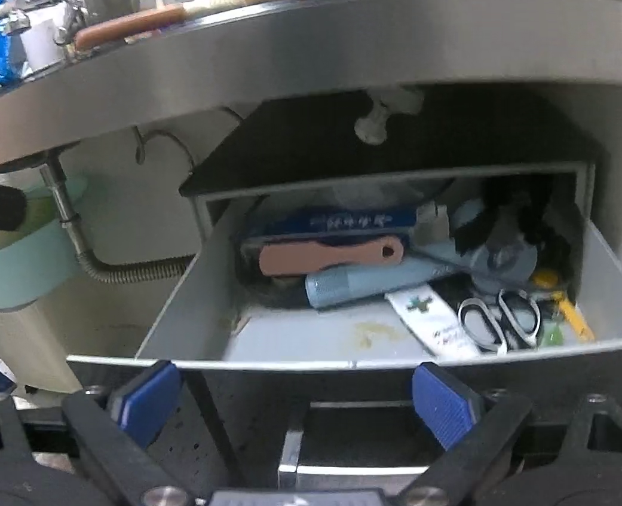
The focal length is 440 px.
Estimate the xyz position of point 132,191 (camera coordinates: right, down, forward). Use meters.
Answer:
(-0.416, -0.146, 0.975)

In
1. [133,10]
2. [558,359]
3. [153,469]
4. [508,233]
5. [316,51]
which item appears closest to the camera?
[153,469]

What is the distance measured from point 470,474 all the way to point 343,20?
0.315 metres

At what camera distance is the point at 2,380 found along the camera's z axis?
1.193 m

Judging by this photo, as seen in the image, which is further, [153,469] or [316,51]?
[316,51]

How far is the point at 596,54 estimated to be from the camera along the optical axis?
0.274 metres

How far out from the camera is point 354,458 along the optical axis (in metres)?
0.252

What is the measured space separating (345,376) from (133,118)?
0.948 ft

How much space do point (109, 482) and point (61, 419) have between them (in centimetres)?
2.8

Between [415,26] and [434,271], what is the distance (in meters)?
0.267

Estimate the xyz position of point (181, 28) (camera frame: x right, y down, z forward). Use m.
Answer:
(-0.103, -0.183, 0.318)

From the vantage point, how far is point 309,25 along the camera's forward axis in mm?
303

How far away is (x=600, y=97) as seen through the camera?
15.42 inches

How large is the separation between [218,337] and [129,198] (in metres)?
0.648

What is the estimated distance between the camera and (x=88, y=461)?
0.222 ft

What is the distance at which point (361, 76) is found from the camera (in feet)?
1.060

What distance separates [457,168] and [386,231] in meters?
0.108

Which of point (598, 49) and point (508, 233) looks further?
point (508, 233)

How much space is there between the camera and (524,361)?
220 mm

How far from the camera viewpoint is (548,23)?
271 mm

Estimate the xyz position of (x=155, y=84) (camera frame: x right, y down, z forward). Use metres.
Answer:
(-0.131, -0.145, 0.344)

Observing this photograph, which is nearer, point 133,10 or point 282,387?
point 282,387

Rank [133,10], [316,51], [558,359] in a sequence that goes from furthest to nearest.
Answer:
1. [133,10]
2. [316,51]
3. [558,359]
